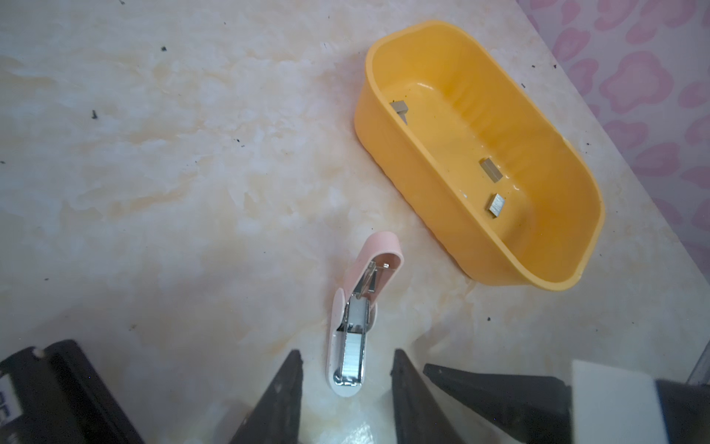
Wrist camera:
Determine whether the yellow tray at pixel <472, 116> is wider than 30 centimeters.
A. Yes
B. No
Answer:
B
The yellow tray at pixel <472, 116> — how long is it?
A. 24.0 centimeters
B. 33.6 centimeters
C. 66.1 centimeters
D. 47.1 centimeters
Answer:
A
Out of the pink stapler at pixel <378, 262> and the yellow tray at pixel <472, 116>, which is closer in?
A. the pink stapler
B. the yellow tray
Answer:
A
